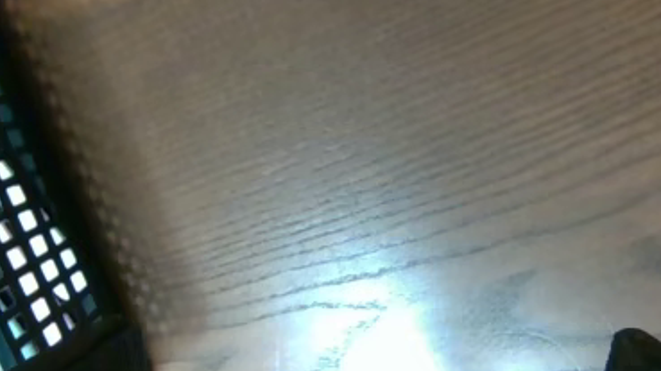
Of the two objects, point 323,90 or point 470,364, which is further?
point 470,364

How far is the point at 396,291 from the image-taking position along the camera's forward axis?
285 mm

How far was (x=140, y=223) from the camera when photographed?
302 millimetres

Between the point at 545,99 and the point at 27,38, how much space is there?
0.246 m

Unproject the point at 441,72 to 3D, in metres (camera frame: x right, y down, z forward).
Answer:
(0.050, -0.050, 0.254)

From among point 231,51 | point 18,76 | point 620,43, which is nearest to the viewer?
point 620,43

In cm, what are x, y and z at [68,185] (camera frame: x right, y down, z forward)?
(-13.1, 0.0, 30.2)

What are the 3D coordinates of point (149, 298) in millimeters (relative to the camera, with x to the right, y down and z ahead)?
(-93, 58, 313)

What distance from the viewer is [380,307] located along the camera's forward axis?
0.947ft

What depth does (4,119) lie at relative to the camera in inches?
10.66

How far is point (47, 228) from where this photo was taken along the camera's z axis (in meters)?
0.277

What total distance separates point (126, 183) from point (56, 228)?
0.122 feet

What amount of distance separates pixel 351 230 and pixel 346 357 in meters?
0.068

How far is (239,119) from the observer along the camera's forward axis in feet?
0.911

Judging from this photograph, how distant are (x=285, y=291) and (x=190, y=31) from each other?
0.134 meters

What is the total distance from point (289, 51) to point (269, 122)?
0.035 metres

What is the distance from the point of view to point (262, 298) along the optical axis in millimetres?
300

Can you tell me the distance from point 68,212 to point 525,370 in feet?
0.778

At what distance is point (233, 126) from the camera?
279 mm

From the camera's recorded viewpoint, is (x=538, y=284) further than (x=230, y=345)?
No

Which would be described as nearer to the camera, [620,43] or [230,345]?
[620,43]

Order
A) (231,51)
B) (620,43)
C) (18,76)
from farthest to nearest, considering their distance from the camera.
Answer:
(18,76), (231,51), (620,43)

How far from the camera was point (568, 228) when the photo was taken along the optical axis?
260mm
